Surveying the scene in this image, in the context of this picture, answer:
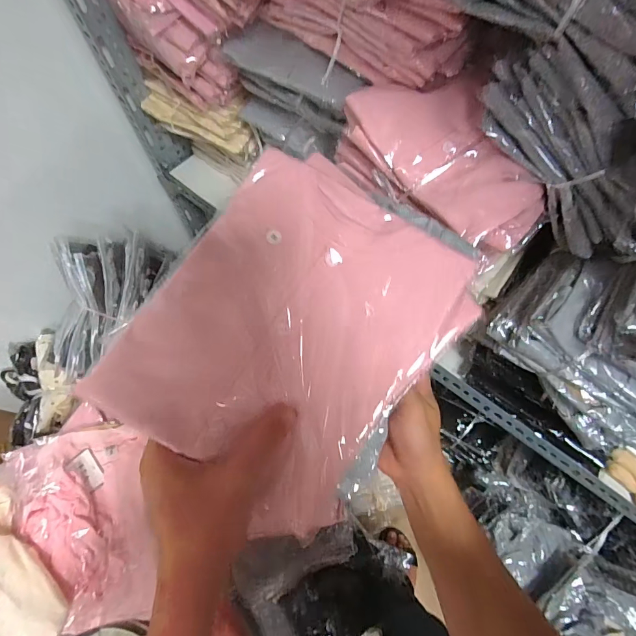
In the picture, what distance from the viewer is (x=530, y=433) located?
574 millimetres

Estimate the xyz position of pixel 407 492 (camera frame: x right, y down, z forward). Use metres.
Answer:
(0.084, 0.164, 0.354)

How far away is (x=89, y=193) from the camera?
73.4 cm

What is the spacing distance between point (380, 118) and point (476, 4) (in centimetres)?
11.1

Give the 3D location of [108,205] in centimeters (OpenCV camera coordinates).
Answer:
(-42.3, -22.6, 76.0)

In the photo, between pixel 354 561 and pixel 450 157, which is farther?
pixel 354 561

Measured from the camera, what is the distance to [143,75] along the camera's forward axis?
628mm

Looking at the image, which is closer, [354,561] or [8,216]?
[8,216]

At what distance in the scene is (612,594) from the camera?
0.781m

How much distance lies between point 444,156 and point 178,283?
0.285m

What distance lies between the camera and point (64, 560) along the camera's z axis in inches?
19.10

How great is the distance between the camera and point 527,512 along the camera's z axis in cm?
87.5

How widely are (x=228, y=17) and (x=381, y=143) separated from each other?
0.778 ft

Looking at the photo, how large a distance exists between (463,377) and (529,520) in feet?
1.724

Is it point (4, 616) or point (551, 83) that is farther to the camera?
point (4, 616)

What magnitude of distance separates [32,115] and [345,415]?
0.712 meters

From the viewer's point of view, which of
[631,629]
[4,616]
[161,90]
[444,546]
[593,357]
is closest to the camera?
[444,546]

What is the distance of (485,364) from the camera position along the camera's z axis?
58.0 cm

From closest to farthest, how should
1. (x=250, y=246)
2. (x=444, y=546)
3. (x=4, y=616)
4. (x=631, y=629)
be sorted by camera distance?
(x=250, y=246)
(x=444, y=546)
(x=4, y=616)
(x=631, y=629)

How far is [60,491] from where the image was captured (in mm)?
512

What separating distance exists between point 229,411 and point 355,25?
39.1 centimetres

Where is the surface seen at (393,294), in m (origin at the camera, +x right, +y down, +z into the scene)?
(0.061, -0.019, 0.304)

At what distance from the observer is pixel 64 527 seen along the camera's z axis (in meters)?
0.498
